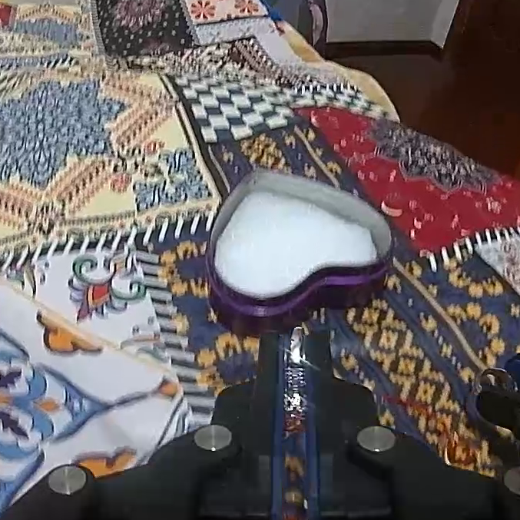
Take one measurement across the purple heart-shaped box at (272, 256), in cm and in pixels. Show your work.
True size ~ 9.3 cm
Edge pixels: (210, 241), (383, 283)
Size in pixels = sqrt((383 - 210)**2 + (283 - 241)**2) = 178 px
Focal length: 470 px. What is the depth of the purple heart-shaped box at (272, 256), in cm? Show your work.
Distance = focal length * true size / size in pixels = 470 * 9.3 / 178 = 24.6 cm
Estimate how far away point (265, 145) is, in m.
0.348
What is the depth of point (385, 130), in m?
0.393
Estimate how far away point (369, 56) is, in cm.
203.3
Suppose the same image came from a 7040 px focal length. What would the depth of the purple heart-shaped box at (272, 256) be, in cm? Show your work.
Distance = focal length * true size / size in pixels = 7040 * 9.3 / 178 = 367.8 cm
